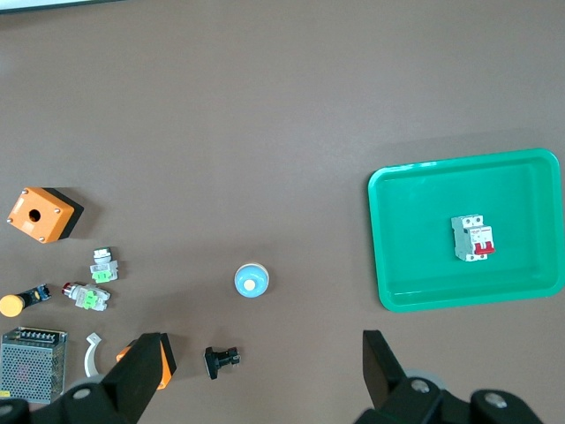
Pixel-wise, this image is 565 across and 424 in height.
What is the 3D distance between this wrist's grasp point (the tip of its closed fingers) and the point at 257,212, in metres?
0.484

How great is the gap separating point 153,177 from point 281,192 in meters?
0.243

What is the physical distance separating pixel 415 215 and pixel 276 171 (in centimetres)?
27.0

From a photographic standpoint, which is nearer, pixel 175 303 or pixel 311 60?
pixel 311 60

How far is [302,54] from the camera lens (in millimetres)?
616

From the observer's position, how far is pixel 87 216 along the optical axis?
654mm

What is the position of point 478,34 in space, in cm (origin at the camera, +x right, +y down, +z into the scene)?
(34.5, -31.8, 60.3)

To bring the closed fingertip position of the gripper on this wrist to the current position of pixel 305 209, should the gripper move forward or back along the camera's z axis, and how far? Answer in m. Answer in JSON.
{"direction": "forward", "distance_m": 0.475}

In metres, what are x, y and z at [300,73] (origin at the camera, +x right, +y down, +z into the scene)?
(0.029, -0.254, 0.619)

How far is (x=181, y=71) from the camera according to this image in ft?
2.056

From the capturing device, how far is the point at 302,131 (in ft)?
2.058

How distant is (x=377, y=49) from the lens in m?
0.611

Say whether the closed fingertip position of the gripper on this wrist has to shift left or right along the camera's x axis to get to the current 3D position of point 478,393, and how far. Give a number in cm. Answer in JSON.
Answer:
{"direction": "right", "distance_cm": 6.8}

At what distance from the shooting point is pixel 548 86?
1.986 ft

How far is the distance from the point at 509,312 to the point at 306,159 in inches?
18.89

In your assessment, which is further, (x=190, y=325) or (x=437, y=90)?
(x=190, y=325)

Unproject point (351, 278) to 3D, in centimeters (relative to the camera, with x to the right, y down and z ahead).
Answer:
(12.7, 12.3, 64.6)

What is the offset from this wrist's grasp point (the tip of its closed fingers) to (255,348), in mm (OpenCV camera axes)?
(-46, 203, 500)

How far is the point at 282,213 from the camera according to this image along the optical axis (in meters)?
0.641

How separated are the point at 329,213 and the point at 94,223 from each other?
1.478 ft

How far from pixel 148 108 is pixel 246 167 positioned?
21.4 centimetres

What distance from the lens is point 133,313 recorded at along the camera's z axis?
66.6 cm

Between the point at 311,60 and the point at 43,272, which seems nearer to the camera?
the point at 311,60

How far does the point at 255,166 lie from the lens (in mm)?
636

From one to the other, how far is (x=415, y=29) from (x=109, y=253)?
2.287 ft
